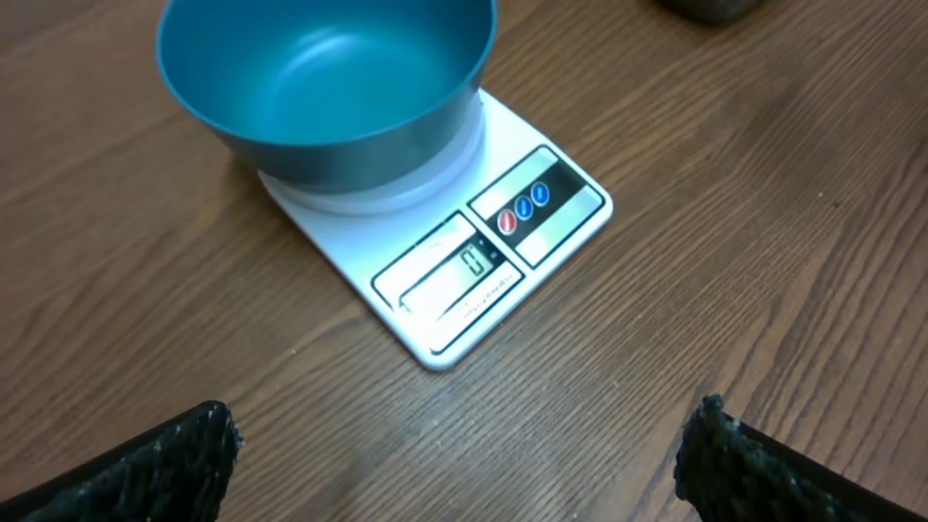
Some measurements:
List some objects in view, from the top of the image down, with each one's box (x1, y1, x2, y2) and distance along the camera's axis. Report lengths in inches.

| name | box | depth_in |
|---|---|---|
| teal bowl | [157, 0, 497, 193] | 11.4 |
| white digital kitchen scale | [261, 90, 613, 370] | 10.4 |

